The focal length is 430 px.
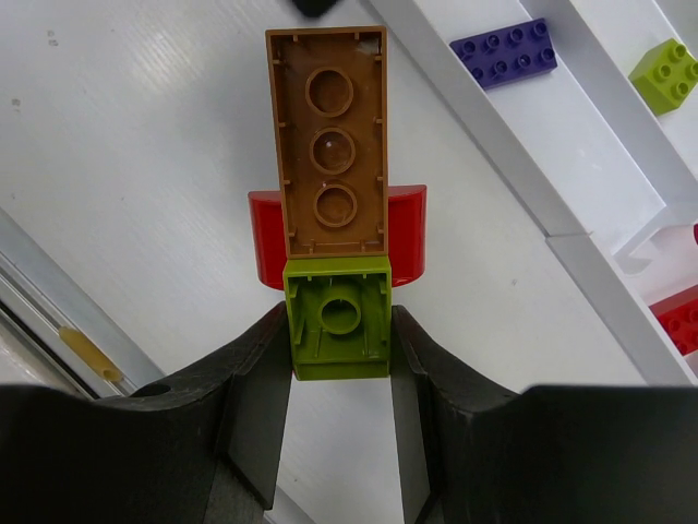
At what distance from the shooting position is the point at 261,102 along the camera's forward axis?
0.825 feet

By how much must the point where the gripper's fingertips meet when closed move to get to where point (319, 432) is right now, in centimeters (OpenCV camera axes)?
(-1.9, 8.8, 11.3)

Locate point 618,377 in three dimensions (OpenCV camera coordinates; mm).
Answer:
(179, 81, 291)

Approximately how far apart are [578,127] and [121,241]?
29.2 centimetres

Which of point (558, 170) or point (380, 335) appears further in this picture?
point (558, 170)

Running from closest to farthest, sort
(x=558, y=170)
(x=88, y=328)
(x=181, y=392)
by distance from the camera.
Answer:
1. (x=181, y=392)
2. (x=88, y=328)
3. (x=558, y=170)

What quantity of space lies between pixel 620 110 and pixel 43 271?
1.180ft

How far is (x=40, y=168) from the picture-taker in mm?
235

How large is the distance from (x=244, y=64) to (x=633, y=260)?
0.886 feet

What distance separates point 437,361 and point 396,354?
21 mm

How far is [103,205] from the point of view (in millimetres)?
240

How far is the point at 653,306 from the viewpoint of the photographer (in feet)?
0.947

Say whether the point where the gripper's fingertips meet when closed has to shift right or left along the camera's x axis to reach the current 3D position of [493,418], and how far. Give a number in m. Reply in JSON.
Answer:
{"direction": "right", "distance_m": 0.019}

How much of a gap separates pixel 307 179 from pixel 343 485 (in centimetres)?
21.5

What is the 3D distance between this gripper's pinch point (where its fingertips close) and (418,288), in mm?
127

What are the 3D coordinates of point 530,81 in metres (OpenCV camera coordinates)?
(0.110, -0.114, 0.273)

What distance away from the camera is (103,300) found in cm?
24.1

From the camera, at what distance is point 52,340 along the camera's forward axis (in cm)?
25.1

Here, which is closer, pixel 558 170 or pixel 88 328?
pixel 88 328

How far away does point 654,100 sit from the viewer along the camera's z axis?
0.896 ft

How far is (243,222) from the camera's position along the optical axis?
25.2cm

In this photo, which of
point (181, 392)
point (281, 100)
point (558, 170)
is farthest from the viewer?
point (558, 170)

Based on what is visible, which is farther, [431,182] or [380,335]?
[431,182]

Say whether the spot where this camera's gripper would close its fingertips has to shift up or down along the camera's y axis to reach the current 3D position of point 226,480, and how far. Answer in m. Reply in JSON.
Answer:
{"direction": "down", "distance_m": 0.019}

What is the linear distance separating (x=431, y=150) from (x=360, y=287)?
16.5 cm

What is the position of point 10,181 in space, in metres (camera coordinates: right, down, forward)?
(-0.192, -0.042, 0.233)

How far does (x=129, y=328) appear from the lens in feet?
0.800
